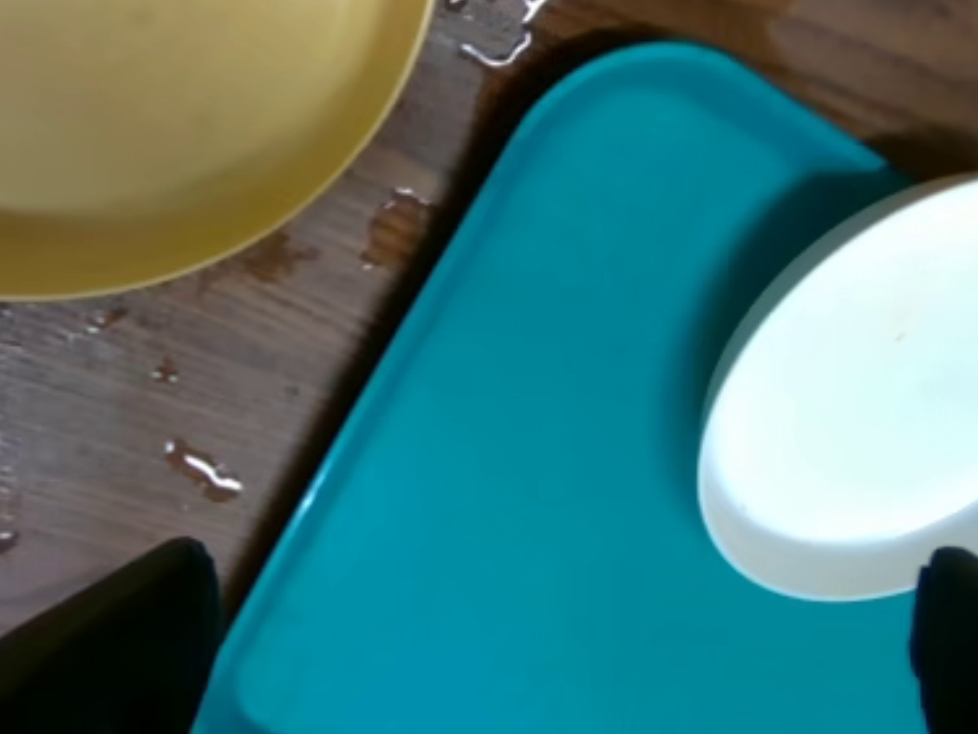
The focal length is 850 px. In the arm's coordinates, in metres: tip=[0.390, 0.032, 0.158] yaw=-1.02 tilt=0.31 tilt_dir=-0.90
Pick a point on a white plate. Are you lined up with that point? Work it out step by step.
White plate: pixel (940, 368)
Spot straight below the gripper: (391, 172)
Error right in the image ≈ 0.200 m
Error up in the image ≈ -0.090 m
Image right, in the arm's axes = (cos(yaw), sin(yaw)) = (cos(-1.02), sin(-1.02)) = (0.523, -0.852)
Image up, in the arm's axes = (-sin(yaw), cos(yaw)) = (0.852, 0.523)
Move = error right · image right + error up · image up = 0.200 · (0.523, -0.852) + (-0.090) · (0.852, 0.523) = (0.028, -0.217) m
Goal = tip + move = (0.390, 0.032) + (0.028, -0.217) = (0.418, -0.185) m
Length of the move = √(0.028² + (-0.217)²) = 0.219 m
Lined up (within 0.02 m)? 0.219 ≥ 0.02, so no
